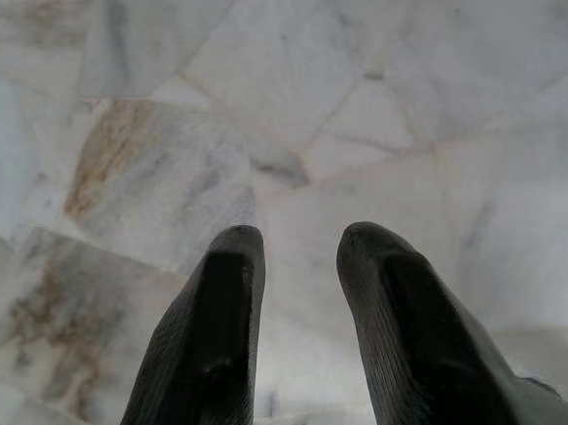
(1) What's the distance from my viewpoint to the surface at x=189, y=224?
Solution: 30.8 in.
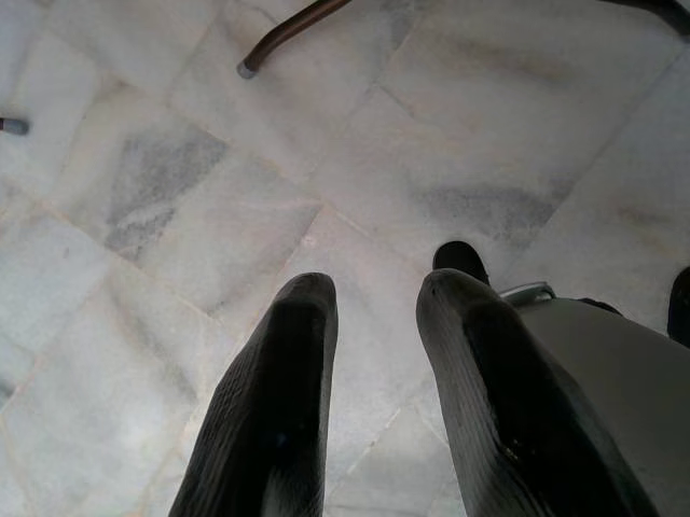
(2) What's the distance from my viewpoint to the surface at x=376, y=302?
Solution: 26.2 in.
